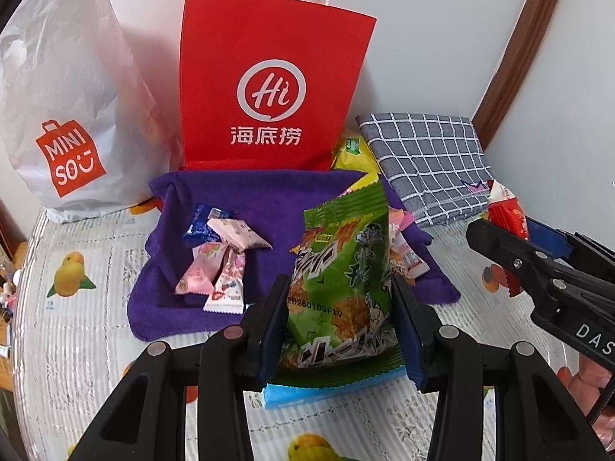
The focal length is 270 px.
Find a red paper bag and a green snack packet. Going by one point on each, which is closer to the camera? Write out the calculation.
Red paper bag: pixel (269, 70), depth ≈ 26.4 cm
Green snack packet: pixel (338, 299), depth ≈ 9.1 cm
Compare the depths: 9.1 < 26.4
Closer to the camera: green snack packet
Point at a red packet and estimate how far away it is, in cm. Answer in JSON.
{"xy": [504, 211], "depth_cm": 13.2}
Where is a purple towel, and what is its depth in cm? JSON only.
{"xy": [271, 201], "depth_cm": 36.7}
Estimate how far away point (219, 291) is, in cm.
22.5
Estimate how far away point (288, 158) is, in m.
0.369
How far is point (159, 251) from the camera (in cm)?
21.9
